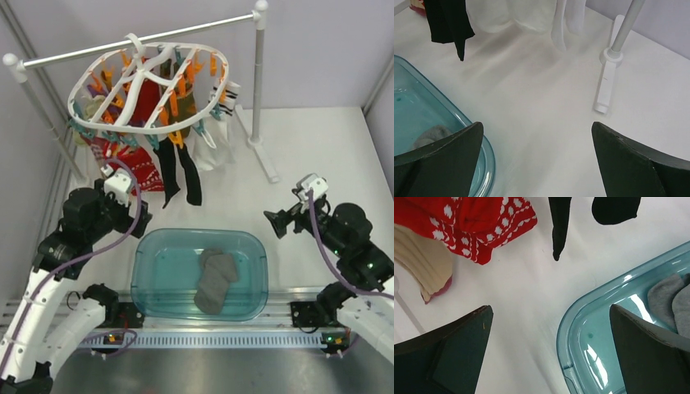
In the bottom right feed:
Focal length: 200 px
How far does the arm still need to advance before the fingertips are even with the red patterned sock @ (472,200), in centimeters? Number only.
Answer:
10
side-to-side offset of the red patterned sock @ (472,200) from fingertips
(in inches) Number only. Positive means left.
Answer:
3
